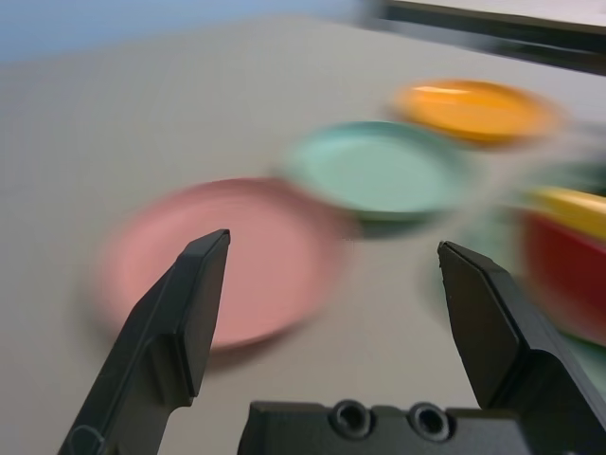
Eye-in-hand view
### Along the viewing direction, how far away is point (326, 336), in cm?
About 25.9 cm from the camera.

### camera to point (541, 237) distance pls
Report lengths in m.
Close to 0.253 m.

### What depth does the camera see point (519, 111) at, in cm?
It's about 51.7 cm away.

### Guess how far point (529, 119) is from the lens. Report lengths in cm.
Its depth is about 49.4 cm.

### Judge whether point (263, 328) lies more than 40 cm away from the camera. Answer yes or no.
no

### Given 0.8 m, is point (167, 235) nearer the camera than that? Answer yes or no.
yes

